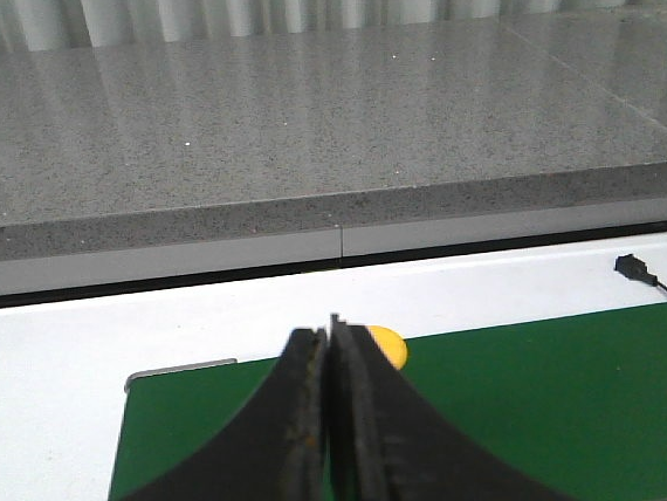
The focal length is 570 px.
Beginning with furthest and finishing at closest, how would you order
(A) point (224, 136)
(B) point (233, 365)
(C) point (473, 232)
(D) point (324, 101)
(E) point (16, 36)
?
1. (E) point (16, 36)
2. (D) point (324, 101)
3. (A) point (224, 136)
4. (C) point (473, 232)
5. (B) point (233, 365)

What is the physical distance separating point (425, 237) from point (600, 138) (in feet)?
0.750

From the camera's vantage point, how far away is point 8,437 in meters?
0.461

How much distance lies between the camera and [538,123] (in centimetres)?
68.6

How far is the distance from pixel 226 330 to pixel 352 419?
48.0cm

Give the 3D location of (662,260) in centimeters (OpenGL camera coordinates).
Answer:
(34.9, -1.0, -61.9)

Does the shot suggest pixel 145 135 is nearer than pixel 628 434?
No

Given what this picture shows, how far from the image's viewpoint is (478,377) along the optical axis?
40.4cm

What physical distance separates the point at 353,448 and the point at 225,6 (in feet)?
3.535

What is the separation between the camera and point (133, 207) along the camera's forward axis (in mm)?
561

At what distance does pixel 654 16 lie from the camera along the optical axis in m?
1.062

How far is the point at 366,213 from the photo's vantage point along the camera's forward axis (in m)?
0.588

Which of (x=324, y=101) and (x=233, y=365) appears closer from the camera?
(x=233, y=365)

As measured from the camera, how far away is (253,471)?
67 mm

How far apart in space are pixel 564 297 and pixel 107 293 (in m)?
0.471

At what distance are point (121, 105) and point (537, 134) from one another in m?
0.551

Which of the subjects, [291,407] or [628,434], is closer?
[291,407]

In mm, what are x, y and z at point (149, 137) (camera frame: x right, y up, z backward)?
(-226, 139, -700)

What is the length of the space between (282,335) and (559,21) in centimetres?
85.2

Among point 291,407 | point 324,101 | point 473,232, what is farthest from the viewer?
point 324,101

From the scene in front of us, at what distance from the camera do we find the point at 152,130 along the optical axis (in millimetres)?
717

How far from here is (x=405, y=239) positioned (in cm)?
62.4

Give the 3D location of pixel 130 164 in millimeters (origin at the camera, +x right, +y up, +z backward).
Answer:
(-228, 97, -641)
